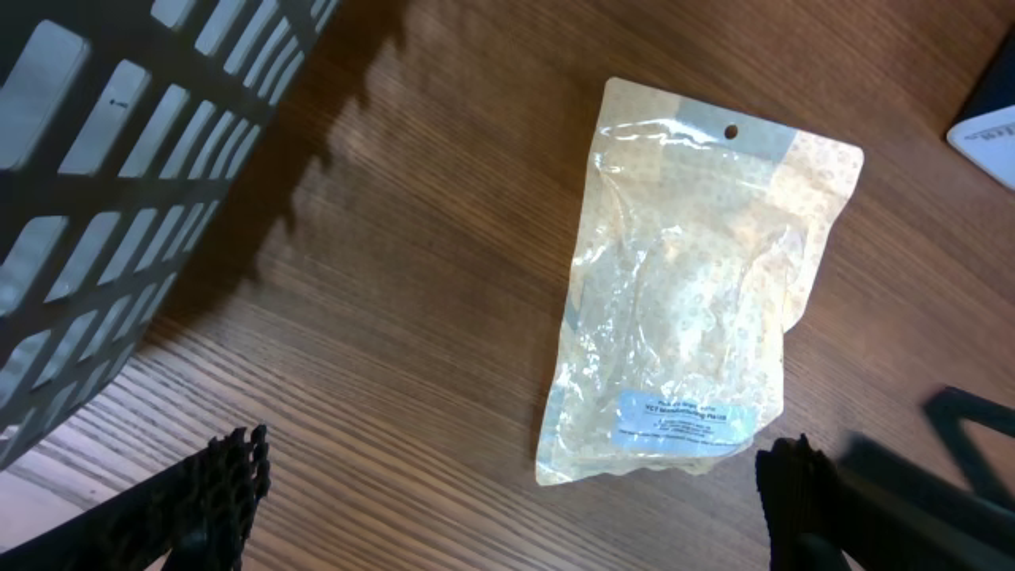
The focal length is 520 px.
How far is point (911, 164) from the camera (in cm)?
32.8
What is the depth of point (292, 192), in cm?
27.0
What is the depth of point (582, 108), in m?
0.289
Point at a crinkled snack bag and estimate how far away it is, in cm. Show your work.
Pixel: (720, 187)
Opposite edges: (648, 466), (736, 114)
Span in pixels = √((736 − 648)² + (466 − 114)²) = 363 px
Real span ≈ 21.0 cm
Depth = focal length × real span ÷ span in pixels = 520 × 21.0 ÷ 363 = 30.1 cm
